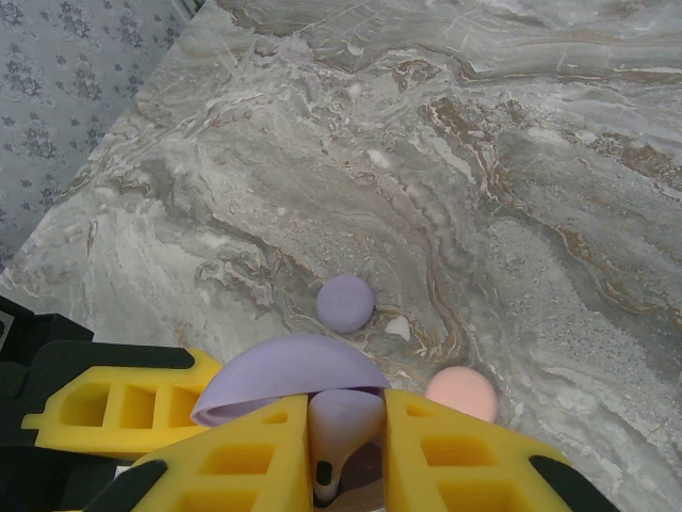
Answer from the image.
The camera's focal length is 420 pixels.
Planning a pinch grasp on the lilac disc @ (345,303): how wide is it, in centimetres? 4.9 centimetres.
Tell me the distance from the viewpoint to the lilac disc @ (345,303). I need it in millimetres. 343 millimetres.
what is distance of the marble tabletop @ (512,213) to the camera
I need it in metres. 0.352 metres.
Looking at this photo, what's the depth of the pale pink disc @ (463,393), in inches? 11.2 inches.
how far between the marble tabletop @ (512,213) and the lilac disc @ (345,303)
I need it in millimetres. 160 millimetres.
